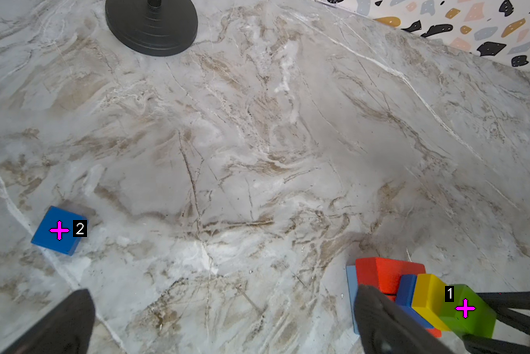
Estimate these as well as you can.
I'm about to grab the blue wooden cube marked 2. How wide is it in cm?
3.4

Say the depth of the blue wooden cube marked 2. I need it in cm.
21.7

